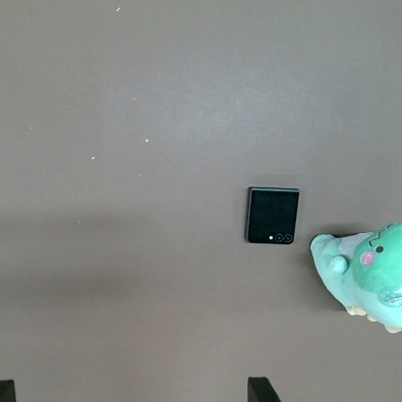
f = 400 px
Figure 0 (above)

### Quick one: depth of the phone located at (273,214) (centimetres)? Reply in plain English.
About 58.7 cm.

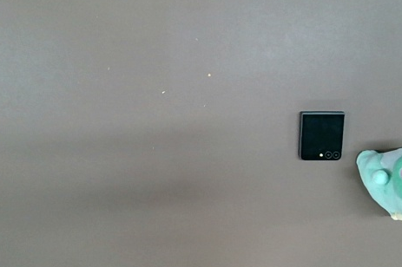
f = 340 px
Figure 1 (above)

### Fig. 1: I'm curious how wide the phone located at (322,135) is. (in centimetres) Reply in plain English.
I'd estimate 7.4 cm.

